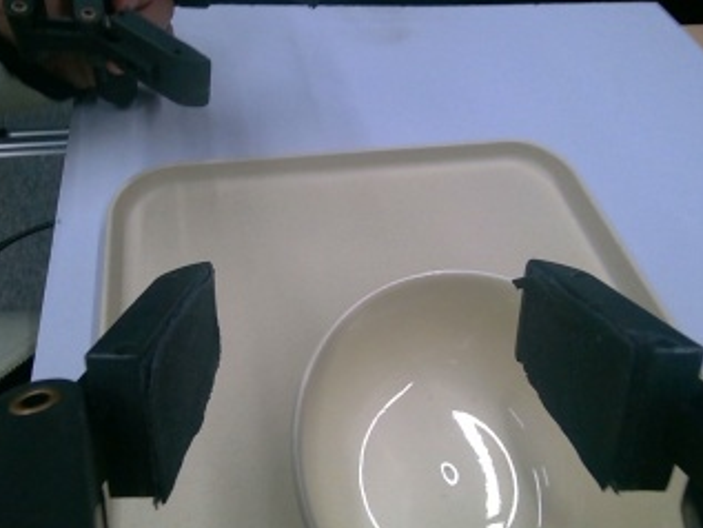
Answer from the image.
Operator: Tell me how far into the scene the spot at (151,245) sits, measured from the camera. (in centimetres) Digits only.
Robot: 24.2
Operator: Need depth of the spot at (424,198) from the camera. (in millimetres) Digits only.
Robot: 284
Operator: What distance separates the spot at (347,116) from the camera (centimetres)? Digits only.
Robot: 31.9
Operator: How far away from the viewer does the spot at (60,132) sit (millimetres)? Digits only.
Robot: 1131
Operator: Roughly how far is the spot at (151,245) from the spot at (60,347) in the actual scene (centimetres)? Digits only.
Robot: 6.5
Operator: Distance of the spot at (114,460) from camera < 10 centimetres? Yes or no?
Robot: yes
